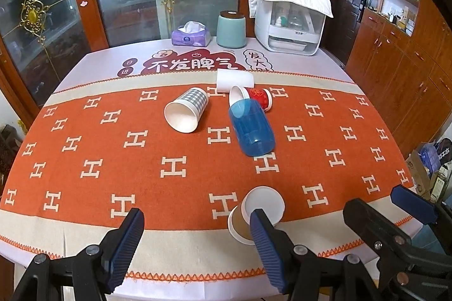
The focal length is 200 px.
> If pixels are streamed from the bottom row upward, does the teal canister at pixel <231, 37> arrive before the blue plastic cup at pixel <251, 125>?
No
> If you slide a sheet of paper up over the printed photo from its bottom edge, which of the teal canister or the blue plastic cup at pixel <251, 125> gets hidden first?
The blue plastic cup
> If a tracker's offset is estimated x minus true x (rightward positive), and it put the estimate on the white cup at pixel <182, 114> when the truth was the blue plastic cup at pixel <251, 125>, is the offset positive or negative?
Negative
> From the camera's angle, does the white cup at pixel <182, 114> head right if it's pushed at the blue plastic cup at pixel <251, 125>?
Yes
